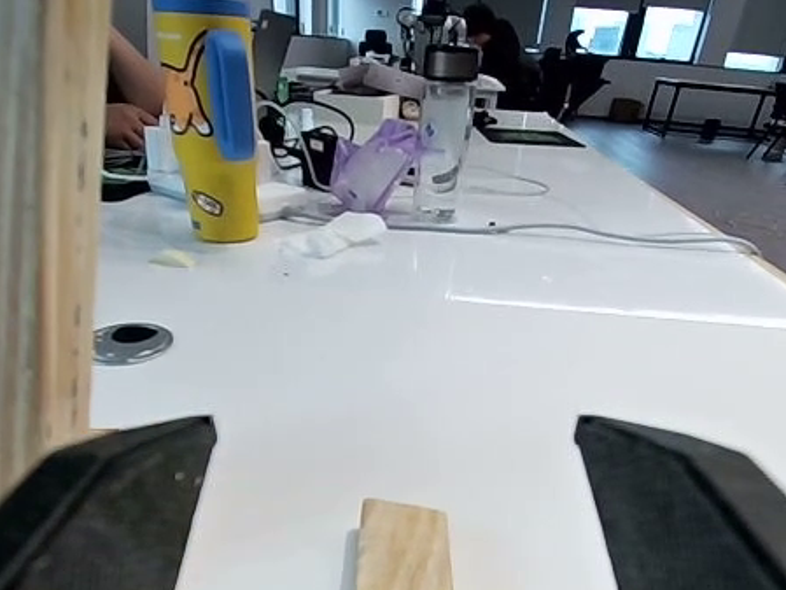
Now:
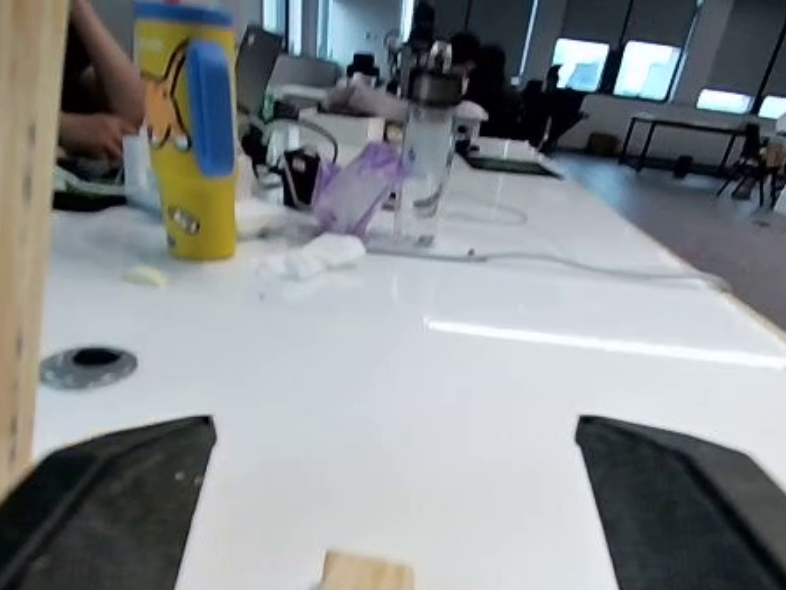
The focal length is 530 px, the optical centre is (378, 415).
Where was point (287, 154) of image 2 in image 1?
[304, 135]
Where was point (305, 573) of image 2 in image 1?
[341, 527]
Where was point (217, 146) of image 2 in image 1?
[238, 131]
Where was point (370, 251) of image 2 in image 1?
[390, 227]
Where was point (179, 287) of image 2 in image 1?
[206, 268]
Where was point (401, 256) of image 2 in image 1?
[422, 231]
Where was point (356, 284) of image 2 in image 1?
[377, 261]
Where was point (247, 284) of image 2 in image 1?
[272, 265]
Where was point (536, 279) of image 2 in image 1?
[558, 248]
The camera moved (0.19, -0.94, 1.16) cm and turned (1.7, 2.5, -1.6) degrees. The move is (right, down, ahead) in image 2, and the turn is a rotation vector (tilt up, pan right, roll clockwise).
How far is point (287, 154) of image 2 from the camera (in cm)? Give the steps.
Match in image 1: (304, 135)
Lens distortion: small
Corrected for the turn = (304, 135) rotated by (-1.7, -2.5, 1.6) degrees = (289, 151)
Parallax in y = 151 - 154 = -3 px, too small to triangulate
Estimated depth ≈ 76.7 cm
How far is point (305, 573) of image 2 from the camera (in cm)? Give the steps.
Match in image 1: (341, 527)
Lens distortion: small
Corrected for the turn = (341, 527) rotated by (-1.7, -2.5, 1.6) degrees = (314, 543)
Parallax in y = 543 - 573 = -30 px
Pixels from centre = 543 - 415 = 128 px
Depth = (focal length × move down - pixels from centre × move ahead) / parallax = (530 × (-0.94) - 128 × 1.16) / (-30) = (-498.2 - 148.48) / (-30) = -646.68 / (-30) = 21.6 cm
